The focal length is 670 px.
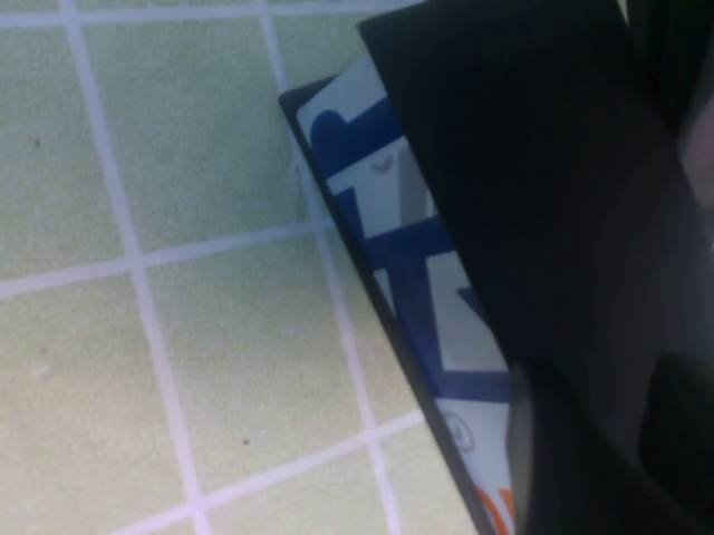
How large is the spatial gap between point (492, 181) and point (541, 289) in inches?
0.94

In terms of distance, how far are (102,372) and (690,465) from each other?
10.3 cm

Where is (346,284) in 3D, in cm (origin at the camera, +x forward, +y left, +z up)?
(15.2, 0.2, -0.1)

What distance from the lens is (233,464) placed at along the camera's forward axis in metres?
0.138

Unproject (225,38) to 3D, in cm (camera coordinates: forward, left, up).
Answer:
(15.0, 2.8, 5.4)

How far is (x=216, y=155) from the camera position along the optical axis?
146 millimetres

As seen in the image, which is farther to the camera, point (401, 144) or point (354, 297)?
point (354, 297)

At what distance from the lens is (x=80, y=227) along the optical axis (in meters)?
0.131

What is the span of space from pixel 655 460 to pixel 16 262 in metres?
0.120

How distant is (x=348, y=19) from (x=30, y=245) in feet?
0.287

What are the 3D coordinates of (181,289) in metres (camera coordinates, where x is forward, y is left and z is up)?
(0.138, 0.035, -0.001)

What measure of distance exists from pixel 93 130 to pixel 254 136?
33 mm

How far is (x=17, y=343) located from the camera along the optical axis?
0.405 ft

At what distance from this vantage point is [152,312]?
0.135 metres

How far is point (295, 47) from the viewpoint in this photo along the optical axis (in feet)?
0.505

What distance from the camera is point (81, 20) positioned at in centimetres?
13.8

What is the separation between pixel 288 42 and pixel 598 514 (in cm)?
12.2

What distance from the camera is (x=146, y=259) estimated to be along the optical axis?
0.446 ft

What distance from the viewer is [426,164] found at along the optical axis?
0.421ft
